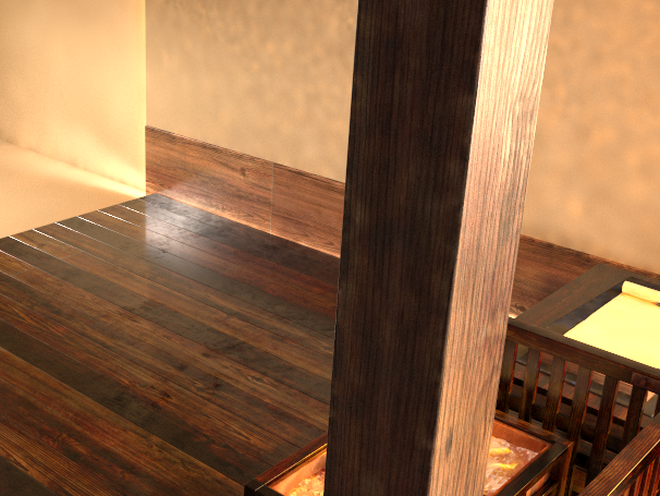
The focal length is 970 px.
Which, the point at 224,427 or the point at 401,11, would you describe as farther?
the point at 224,427

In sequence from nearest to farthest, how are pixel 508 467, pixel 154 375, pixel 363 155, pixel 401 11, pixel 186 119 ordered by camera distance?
pixel 401 11, pixel 363 155, pixel 508 467, pixel 154 375, pixel 186 119

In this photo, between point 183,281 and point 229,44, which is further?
point 229,44

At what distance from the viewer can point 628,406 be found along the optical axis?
86.4 inches

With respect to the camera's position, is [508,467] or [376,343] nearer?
[376,343]

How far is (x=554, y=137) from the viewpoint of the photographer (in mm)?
3251

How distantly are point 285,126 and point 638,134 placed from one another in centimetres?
145

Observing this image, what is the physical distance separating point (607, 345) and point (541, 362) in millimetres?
230

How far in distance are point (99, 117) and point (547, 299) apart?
8.99 feet

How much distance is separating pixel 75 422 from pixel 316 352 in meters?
0.84

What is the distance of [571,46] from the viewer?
3.13 metres

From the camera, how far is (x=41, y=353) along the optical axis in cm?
304

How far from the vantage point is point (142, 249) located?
391 cm

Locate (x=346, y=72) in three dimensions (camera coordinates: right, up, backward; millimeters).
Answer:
(63, 672, -3705)

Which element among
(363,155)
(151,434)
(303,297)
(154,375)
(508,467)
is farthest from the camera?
(303,297)

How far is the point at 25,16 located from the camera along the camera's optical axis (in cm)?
492

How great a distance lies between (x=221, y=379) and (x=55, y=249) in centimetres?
124

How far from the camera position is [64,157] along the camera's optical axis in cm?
503

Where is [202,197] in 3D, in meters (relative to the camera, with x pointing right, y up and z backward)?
(-0.58, 0.23, -4.37)

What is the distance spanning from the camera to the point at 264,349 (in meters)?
3.17

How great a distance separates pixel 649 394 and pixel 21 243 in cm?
256

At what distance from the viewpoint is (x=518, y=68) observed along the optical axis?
0.74 meters

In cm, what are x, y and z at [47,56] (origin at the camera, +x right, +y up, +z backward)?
(-146, 99, -490)
